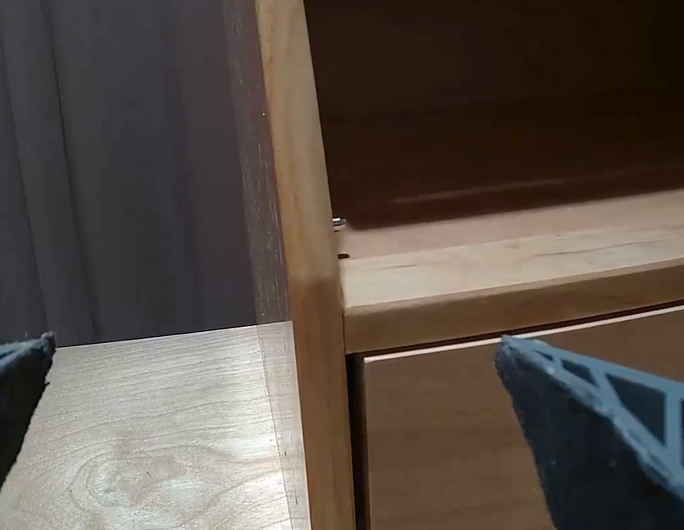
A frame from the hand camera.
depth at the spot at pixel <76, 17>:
90.8 cm.
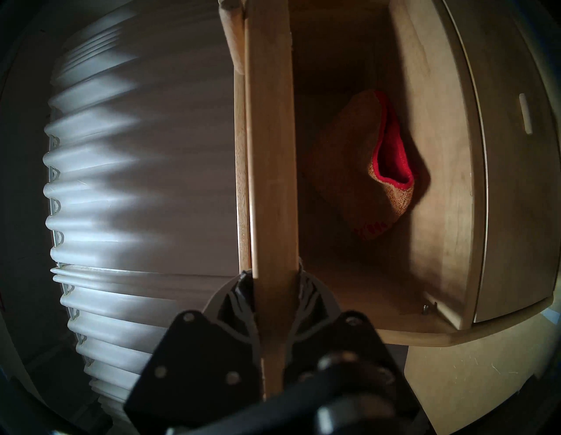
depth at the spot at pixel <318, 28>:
28.8 cm.
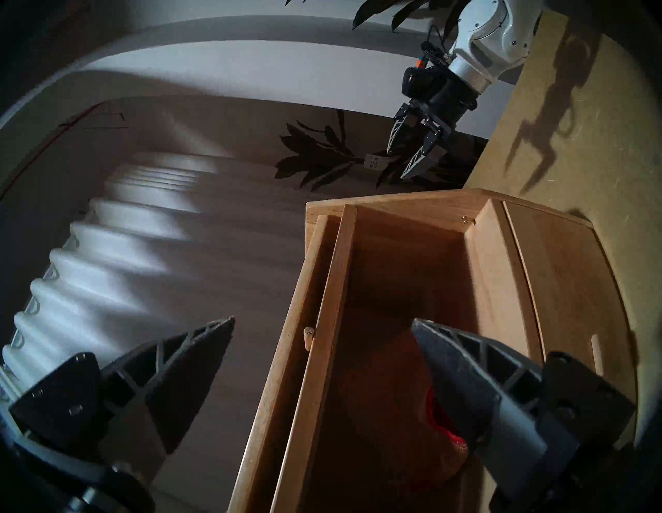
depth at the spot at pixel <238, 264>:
127.3 cm.
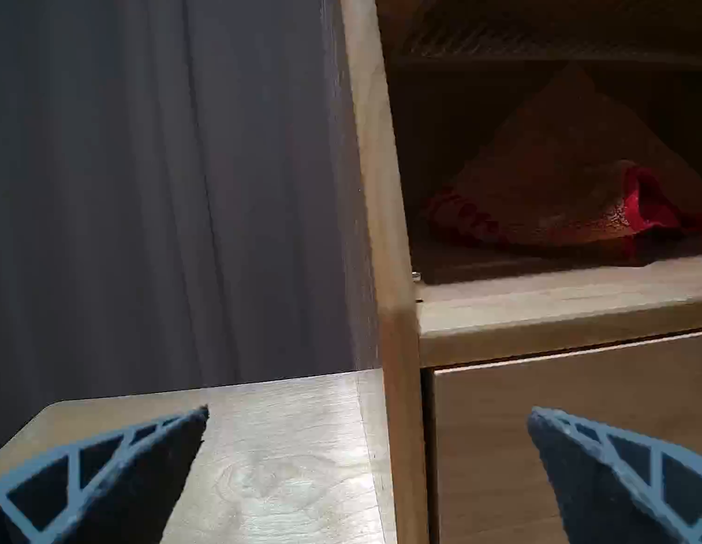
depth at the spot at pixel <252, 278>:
104.4 cm.
